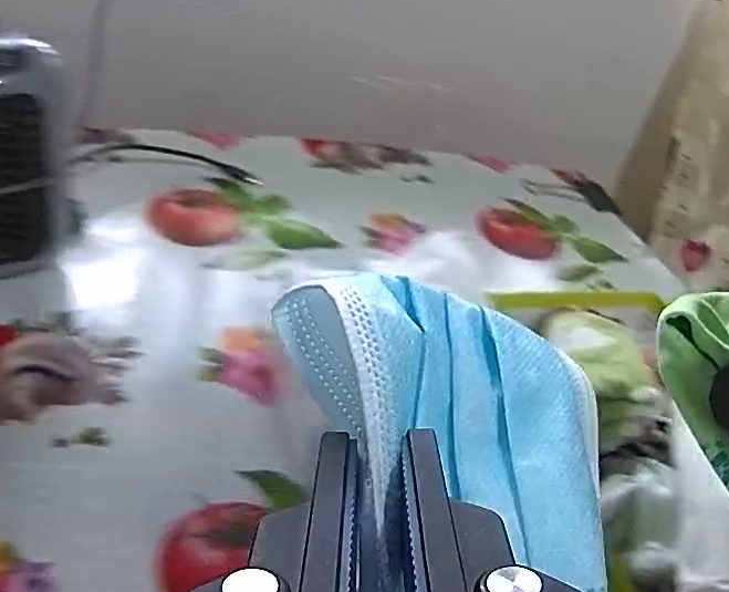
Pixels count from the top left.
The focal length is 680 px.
Operator: what depth is point (x=728, y=211) at
Answer in meters.
Robot: 0.739
Operator: From the camera, how far is the blue face mask at pixel (x=482, y=396) (meters)?
Robot: 0.137
Operator: Point (x=301, y=61) is further than point (x=627, y=341) by how much (meters)?
Robot: 0.287
Operator: Who's closer to the camera, point (x=195, y=90) or point (x=669, y=374)?
Robot: point (x=669, y=374)
Operator: what is distance of point (x=599, y=34) to the camera
Answer in meters.
Robot: 0.672
Operator: Say how far point (x=728, y=211) is from the blue face mask at pixel (x=482, y=396). Answer in meters.
Robot: 0.742
Operator: How far into the scene is point (x=303, y=250), counting from the camera (meters)?
Robot: 0.438
